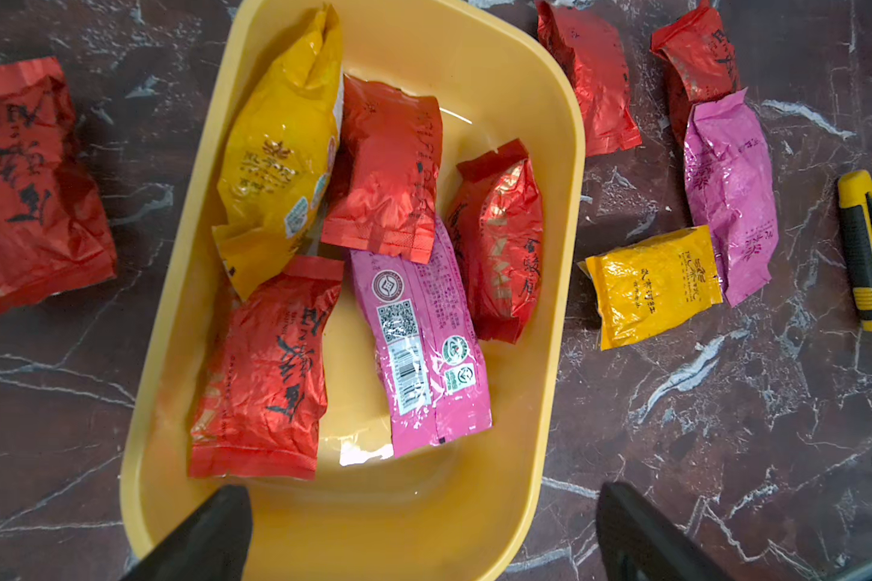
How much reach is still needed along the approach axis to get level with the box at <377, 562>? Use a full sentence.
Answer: The gripper's remaining advance to be level with the box at <377, 562> is 4.3 cm.
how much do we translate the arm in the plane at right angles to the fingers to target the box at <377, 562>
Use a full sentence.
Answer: To face the box at <377, 562> head-on, the hand should translate 2.0 cm left and 9.9 cm down.
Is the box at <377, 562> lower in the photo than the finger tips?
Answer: Yes.
